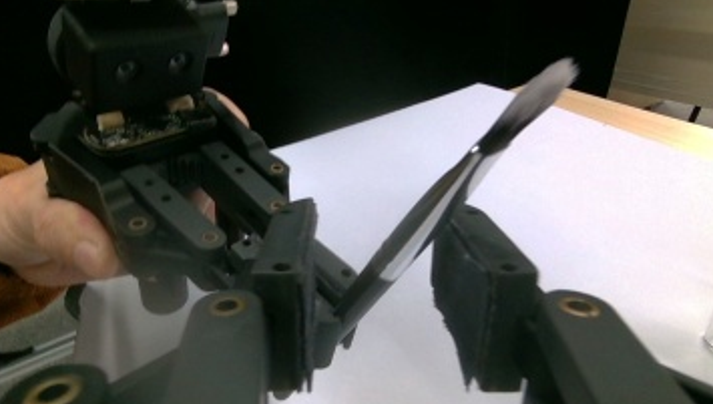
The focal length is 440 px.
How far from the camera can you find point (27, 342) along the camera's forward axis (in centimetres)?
127.1

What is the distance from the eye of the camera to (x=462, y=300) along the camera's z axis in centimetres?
8.6

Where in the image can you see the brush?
(432, 204)

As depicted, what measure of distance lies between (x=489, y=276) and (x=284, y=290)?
0.114ft

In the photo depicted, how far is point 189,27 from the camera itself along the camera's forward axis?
5.90 inches

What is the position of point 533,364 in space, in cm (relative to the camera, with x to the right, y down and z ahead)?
(3.0, 2.7, 7.4)

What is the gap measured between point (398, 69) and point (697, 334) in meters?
0.765

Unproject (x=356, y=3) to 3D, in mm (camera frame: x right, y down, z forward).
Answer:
(-1, -369, 813)

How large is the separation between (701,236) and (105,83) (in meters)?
0.350

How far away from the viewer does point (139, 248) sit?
0.414 ft

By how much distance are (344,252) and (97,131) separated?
0.212 metres

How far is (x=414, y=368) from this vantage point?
239 mm

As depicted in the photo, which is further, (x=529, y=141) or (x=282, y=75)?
(x=282, y=75)

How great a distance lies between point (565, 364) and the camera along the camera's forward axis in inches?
2.45

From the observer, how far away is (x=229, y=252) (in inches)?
5.01

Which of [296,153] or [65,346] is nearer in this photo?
[296,153]

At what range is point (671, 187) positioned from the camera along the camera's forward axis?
0.342 meters

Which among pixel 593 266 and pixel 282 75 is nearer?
pixel 593 266
